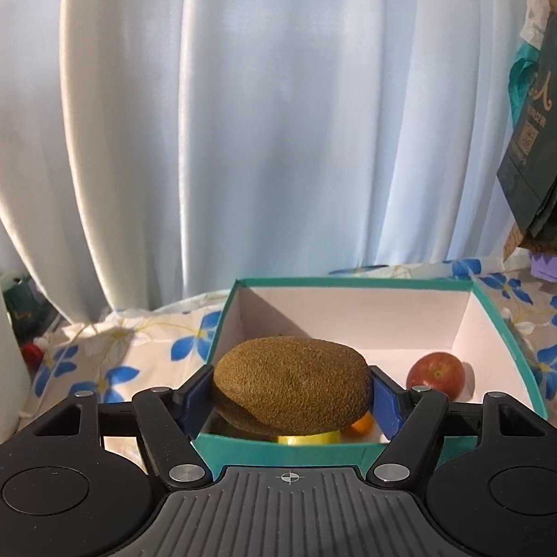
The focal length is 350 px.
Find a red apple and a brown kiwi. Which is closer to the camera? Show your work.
Red apple: pixel (437, 372), depth ≈ 33.0 cm
Brown kiwi: pixel (291, 386), depth ≈ 11.6 cm
Compare the depths: 11.6 < 33.0
Closer: brown kiwi
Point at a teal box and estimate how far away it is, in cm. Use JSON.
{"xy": [515, 349], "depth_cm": 27.3}
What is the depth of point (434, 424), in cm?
7.7
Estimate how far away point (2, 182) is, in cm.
32.5
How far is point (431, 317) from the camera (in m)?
0.396
